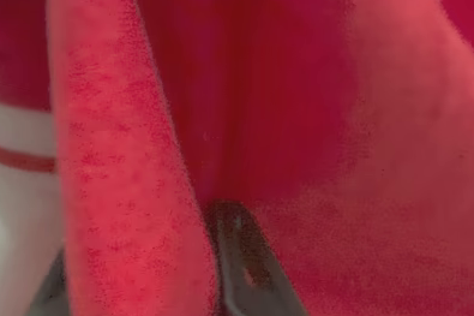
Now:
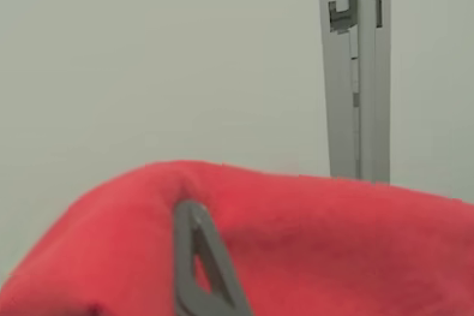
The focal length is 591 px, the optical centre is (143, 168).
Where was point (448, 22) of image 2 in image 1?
out of view
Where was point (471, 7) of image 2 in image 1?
out of view
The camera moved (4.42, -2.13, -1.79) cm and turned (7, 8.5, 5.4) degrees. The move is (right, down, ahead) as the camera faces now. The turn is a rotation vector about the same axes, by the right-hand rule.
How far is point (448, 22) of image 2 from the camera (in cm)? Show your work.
Same point in image 1: out of view, so can't triangulate
Depth by eye ~ 66.9 cm
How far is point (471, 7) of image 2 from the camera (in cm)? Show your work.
Same point in image 1: out of view, so can't triangulate
Depth by eye ~ 66.1 cm
